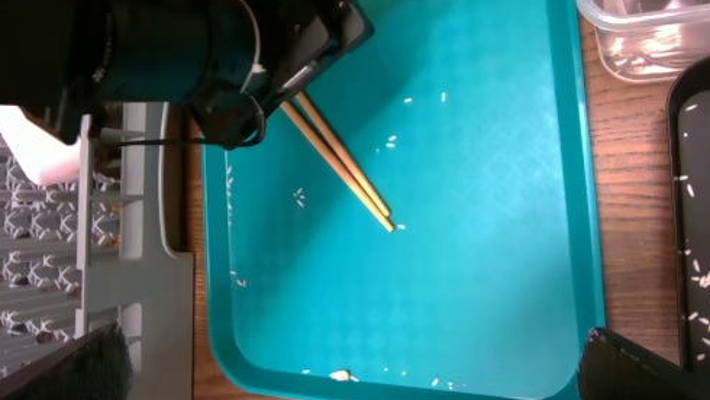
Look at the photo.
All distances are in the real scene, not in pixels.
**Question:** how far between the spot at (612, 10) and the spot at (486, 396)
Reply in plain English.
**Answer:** A straight line from the spot at (612, 10) to the spot at (486, 396) would be 25.3 cm long.

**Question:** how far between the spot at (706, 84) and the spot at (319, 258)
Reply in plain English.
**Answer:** A straight line from the spot at (706, 84) to the spot at (319, 258) would be 27.2 cm long.

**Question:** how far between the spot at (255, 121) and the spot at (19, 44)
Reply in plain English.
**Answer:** A straight line from the spot at (255, 121) to the spot at (19, 44) would be 14.7 cm long.

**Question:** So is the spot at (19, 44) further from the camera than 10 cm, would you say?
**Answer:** Yes

